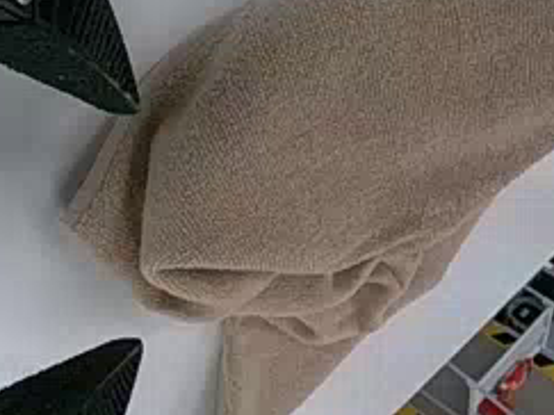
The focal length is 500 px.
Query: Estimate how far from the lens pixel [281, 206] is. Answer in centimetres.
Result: About 23.7 cm.
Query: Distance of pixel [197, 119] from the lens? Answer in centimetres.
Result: About 22.4 cm.
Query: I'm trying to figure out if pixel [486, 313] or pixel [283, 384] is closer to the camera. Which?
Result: Pixel [283, 384].
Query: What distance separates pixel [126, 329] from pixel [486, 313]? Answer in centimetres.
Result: About 48.2 cm.
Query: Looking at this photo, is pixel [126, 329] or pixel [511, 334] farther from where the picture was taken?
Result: Pixel [511, 334].
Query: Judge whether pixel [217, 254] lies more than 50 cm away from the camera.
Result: No.
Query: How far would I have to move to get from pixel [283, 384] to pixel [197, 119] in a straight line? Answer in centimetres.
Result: About 20.8 cm.
